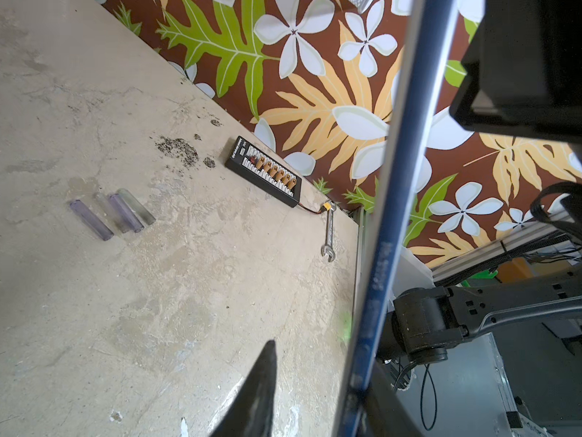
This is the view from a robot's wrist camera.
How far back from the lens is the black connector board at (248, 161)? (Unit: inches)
16.7
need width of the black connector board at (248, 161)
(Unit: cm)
5.8
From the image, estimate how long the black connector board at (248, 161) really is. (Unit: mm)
138
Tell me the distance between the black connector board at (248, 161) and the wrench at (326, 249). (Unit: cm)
20.7
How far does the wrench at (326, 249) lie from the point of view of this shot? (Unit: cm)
46.8
